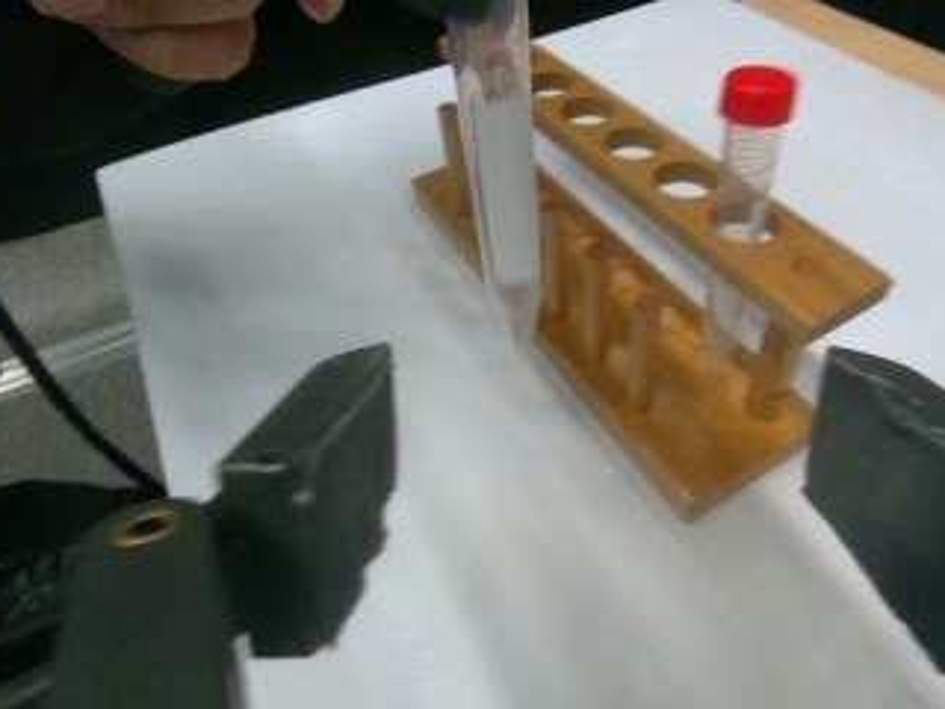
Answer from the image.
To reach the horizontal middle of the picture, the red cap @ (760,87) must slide left.
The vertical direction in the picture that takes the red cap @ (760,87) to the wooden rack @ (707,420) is down.
